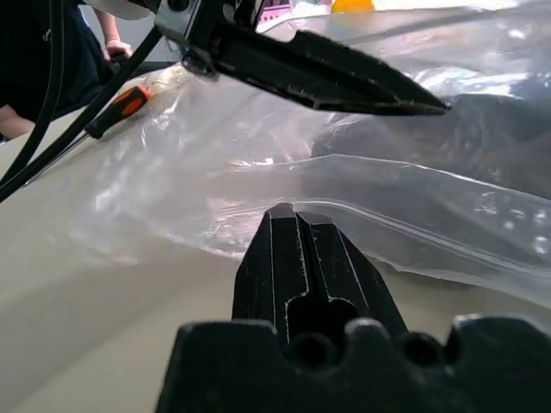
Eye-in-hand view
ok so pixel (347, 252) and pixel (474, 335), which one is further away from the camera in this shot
pixel (347, 252)
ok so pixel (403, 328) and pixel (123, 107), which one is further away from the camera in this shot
pixel (123, 107)
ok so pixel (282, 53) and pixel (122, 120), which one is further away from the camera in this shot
pixel (122, 120)
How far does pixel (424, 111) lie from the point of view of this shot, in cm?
12.9 cm
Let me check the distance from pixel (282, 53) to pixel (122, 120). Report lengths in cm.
31.2 cm
